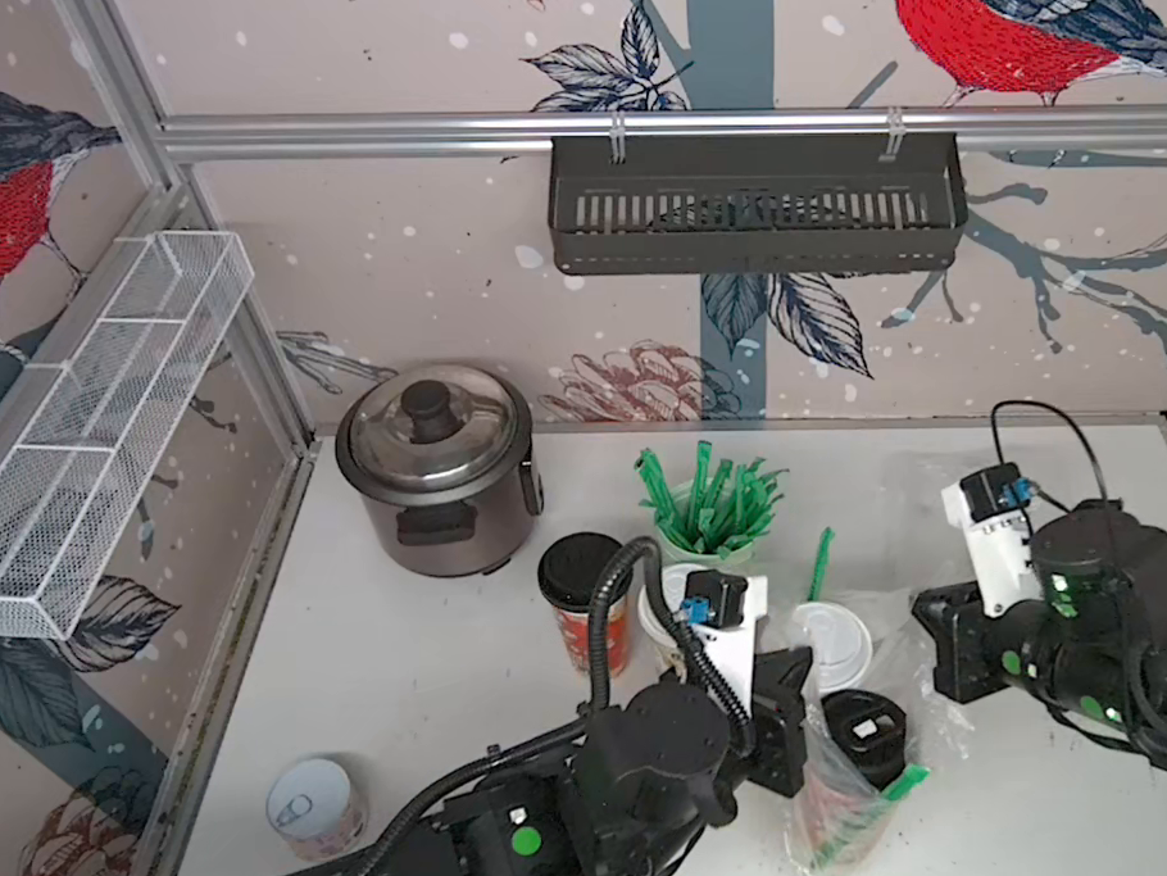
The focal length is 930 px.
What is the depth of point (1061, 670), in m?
0.545
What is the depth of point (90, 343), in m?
0.807
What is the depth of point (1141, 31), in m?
0.905
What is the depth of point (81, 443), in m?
0.793
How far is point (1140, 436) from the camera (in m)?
1.239
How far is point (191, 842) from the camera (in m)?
0.897
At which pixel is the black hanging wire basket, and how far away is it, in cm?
(773, 203), 108.1 cm
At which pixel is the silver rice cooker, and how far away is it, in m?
(443, 473), 0.939 m
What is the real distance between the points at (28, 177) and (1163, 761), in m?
0.978
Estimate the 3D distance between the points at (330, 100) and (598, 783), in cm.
78.9
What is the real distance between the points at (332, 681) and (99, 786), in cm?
22.7
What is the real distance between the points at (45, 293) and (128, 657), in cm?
35.7
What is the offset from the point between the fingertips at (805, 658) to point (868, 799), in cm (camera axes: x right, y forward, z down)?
4.4, -0.7, 9.9
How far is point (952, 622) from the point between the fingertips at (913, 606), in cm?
11.1
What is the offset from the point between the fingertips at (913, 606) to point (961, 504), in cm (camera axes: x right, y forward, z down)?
1.0, -8.9, -7.6
